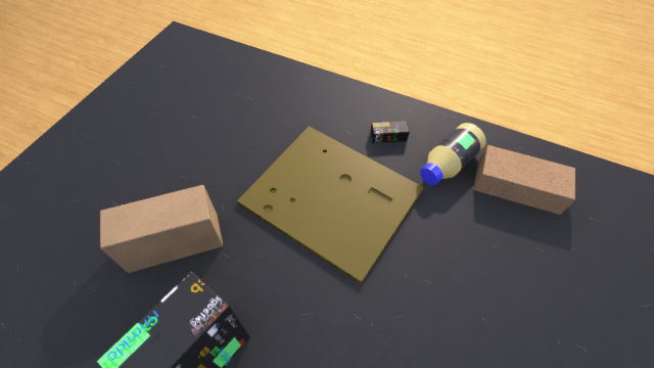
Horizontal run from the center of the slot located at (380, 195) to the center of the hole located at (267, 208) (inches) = 6 in
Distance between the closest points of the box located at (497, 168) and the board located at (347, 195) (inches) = 3 in
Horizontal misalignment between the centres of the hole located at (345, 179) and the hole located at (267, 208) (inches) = 5 in
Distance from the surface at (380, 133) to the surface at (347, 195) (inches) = 5 in
